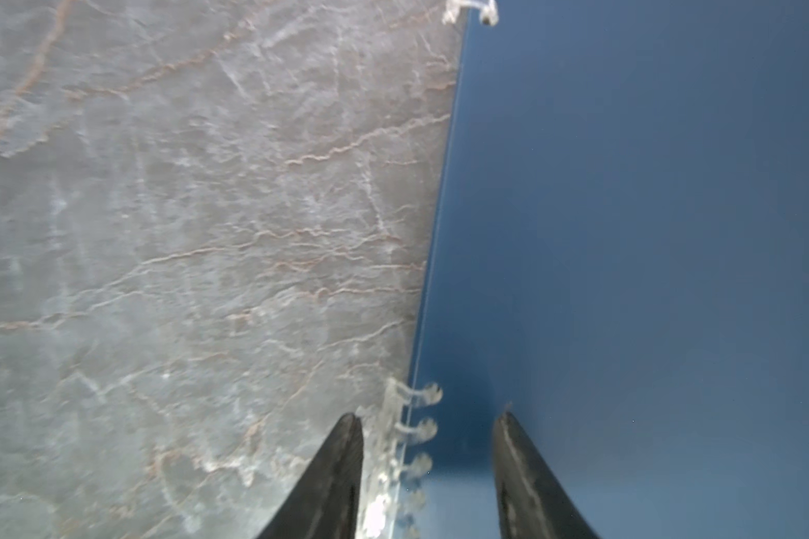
Break down the path from the hand to the dark navy notebook into its three gripper-frame parts. (in m)
Answer: In the end effector's own frame, reaching the dark navy notebook takes a move of 0.073 metres right, 0.030 metres up and 0.022 metres forward.
